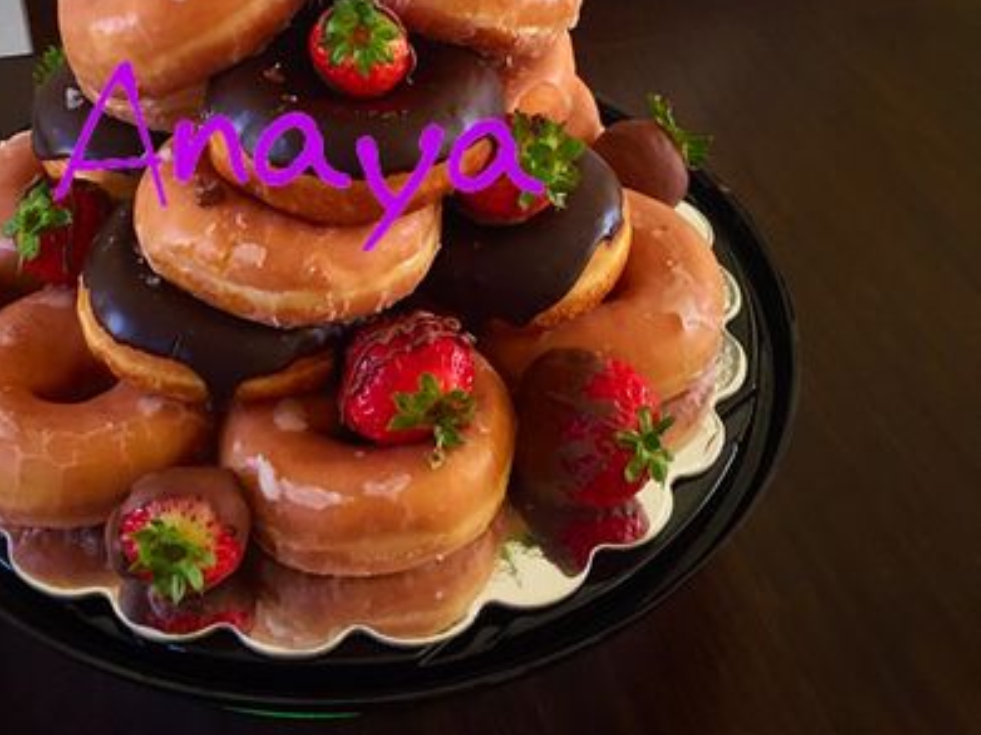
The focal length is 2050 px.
Tell me the distance from the viewpoint to the donut tower at 312,174. Answer in centimeters. No need to be exact.
=> Approximately 62 centimeters
From the image, estimate how long the glazed donut at 277,254 really is. Answer in centimeters. No need to be exact.
=> Approximately 9 centimeters
please estimate depth for the glazed donut at 277,254
Answer in centimeters. No need to be exact.
=> Approximately 62 centimeters
